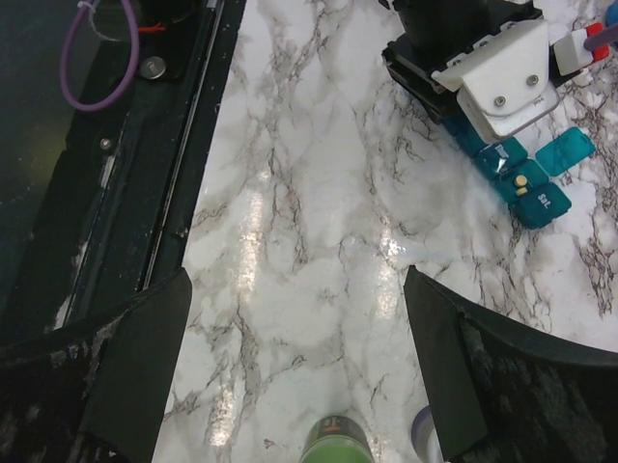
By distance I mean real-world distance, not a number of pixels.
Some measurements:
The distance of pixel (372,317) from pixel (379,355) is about 3.2cm.
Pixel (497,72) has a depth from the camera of 21.1cm.
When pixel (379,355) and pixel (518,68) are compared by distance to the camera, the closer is pixel (518,68).
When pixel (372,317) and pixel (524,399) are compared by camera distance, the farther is pixel (372,317).
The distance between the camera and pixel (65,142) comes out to 40.4cm.
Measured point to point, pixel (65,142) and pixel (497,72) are 41.8cm apart.
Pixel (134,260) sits 36.4cm from the camera.
